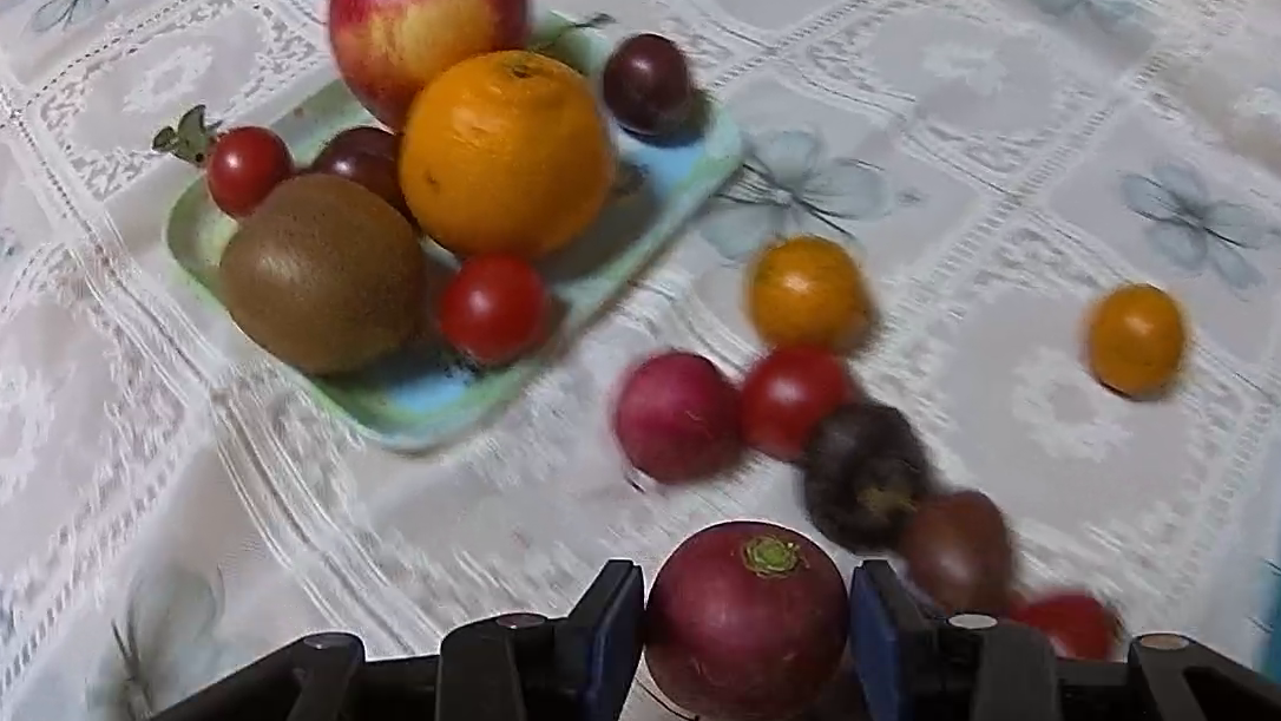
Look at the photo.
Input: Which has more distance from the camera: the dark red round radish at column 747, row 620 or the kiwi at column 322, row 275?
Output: The kiwi is the more distant one.
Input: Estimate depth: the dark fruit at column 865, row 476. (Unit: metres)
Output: 0.232 m from the camera.
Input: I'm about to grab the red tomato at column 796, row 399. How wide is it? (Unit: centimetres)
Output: Looks like 3.5 cm.
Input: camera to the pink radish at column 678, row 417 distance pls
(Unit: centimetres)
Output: Maybe 23.3 cm.
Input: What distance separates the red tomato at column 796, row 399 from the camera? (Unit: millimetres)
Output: Around 245 mm.
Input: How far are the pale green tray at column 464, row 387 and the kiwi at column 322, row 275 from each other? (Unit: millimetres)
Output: 55 mm or so.
